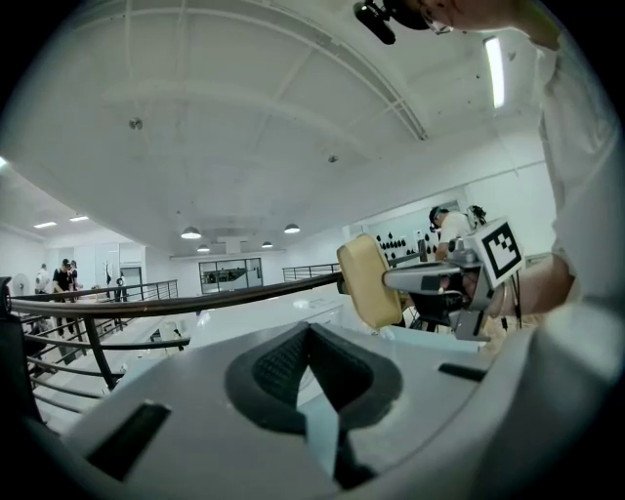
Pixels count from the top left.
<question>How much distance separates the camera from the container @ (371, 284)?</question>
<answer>~0.7 feet</answer>
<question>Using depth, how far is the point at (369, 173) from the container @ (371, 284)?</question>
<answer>~13.9 feet</answer>
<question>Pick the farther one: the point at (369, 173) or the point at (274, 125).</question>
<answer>the point at (369, 173)</answer>
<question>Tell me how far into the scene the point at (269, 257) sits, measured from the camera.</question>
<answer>~22.8 feet</answer>
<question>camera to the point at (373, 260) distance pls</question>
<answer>~0.7 feet</answer>
